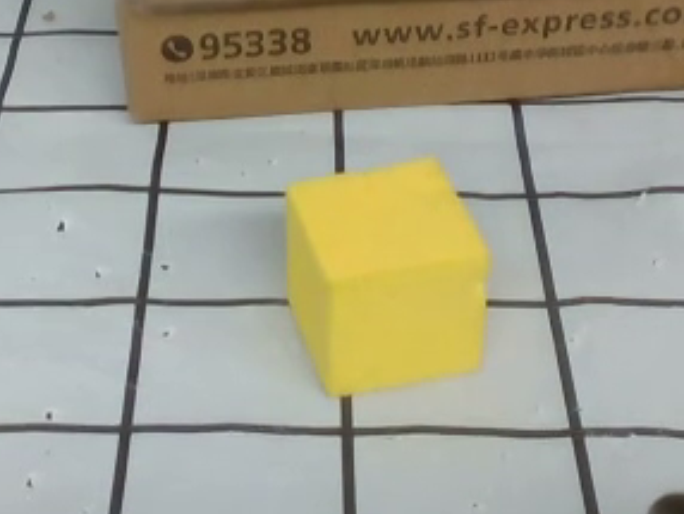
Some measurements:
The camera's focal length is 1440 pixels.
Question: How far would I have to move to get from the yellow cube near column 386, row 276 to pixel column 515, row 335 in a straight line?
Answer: 0.05 m

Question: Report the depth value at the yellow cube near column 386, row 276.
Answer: 0.30 m

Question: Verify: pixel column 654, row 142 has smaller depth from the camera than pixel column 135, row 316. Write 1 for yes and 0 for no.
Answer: 0

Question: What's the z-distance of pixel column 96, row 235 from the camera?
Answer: 0.36 m

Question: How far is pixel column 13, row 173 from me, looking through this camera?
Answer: 0.38 m

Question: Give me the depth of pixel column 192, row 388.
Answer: 0.32 m

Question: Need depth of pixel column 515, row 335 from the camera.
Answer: 0.34 m

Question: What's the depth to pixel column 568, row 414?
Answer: 0.32 m

